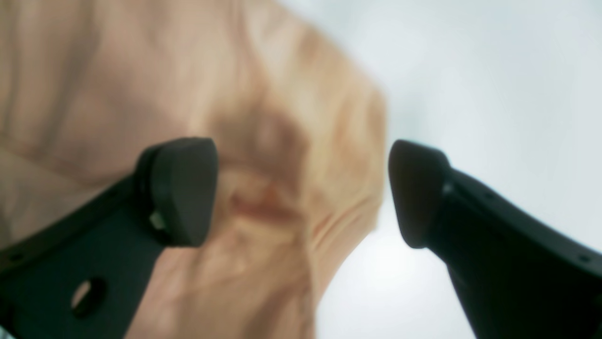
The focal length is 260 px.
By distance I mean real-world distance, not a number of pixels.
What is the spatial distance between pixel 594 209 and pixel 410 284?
186mm

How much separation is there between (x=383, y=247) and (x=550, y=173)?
0.550 ft

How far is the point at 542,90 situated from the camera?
231 millimetres

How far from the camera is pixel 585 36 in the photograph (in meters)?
0.235

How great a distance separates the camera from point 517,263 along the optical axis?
5.4 centimetres

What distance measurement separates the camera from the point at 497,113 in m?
0.227

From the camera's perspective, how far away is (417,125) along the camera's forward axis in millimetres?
220

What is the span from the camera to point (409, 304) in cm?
23.0

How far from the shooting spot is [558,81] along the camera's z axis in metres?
0.232

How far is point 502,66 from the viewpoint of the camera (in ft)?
0.749

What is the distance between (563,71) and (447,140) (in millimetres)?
132

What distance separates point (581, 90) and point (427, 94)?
152 millimetres

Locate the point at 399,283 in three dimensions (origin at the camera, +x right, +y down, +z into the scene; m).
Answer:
(0.087, 0.101, 0.229)

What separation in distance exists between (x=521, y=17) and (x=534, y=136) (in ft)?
0.357

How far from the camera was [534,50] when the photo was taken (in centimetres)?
23.1

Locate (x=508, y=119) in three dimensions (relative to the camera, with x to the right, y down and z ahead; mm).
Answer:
(184, -45, 228)

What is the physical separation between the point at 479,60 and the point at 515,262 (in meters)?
0.236

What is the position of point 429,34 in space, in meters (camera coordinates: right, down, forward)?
(0.111, -0.118, 0.223)
